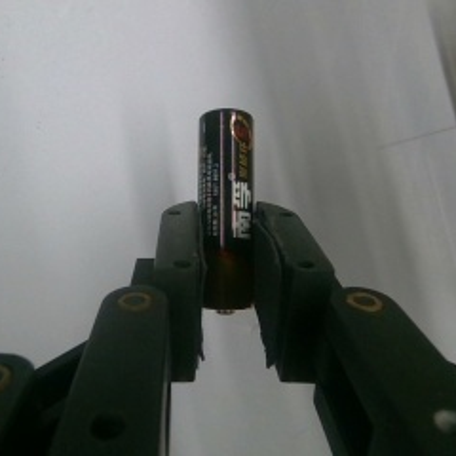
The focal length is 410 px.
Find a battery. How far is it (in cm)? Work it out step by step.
Position in the image: (225, 202)
Opposite edges: (226, 109), (226, 310)
Span in pixels = 310 - 109 = 201 px
Physical span ≈ 4.9 cm
Distance = focal length * physical span / span in pixels = 410 * 4.9 / 201 = 10.0 cm
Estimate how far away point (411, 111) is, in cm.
15.2
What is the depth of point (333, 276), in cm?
7.5
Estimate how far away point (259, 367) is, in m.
0.145
